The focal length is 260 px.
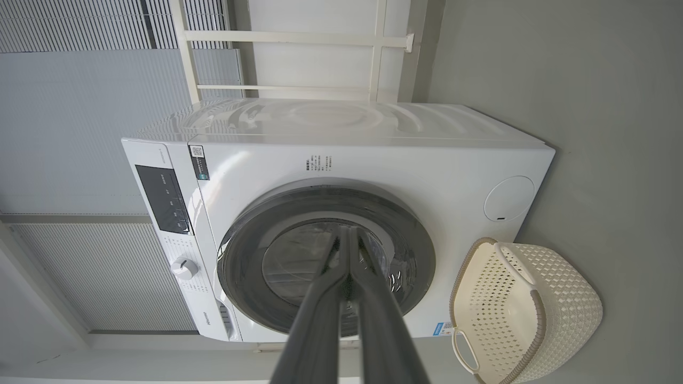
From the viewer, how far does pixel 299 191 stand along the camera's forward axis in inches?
16.90

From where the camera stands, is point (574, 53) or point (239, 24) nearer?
point (574, 53)

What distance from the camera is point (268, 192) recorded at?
18.30 inches

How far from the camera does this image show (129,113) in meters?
1.097

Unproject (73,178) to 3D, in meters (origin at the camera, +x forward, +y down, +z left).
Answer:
(1.206, -0.060, 1.267)

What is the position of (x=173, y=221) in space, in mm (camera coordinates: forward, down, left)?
(498, 58, 317)

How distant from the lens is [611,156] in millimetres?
375

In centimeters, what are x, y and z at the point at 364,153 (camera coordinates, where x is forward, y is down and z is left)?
(44.3, -6.2, -4.1)

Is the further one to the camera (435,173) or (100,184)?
(100,184)

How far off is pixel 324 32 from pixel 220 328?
1.069m

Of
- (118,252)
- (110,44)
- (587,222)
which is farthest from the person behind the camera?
(118,252)

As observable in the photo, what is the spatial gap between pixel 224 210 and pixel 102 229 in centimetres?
134.0

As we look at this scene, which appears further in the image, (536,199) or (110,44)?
(110,44)

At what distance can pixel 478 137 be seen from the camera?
488mm

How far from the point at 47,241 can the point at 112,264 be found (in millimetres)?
345

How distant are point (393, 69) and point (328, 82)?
28.0 cm

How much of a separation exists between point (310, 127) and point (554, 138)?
1.489 feet

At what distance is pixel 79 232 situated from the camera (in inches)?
52.42

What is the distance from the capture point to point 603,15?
0.374 meters

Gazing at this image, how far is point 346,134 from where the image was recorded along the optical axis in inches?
18.65

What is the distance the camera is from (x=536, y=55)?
1.705 feet

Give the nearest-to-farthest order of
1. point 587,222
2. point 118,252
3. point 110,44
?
point 587,222, point 110,44, point 118,252

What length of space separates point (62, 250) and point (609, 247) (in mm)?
2192
